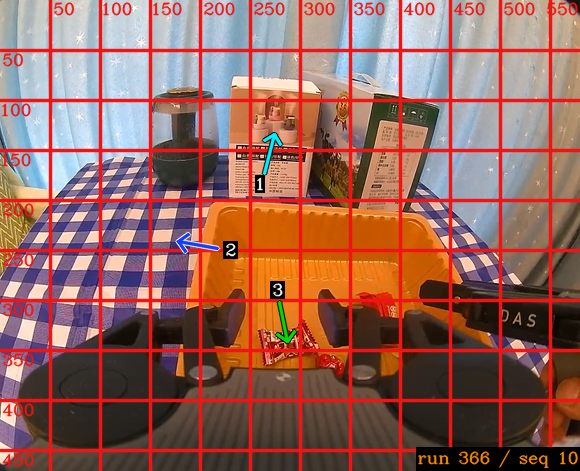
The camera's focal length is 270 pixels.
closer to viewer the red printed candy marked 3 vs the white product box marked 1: the red printed candy
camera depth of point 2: 34.1 centimetres
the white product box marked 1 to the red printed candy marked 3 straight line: 29.2 centimetres
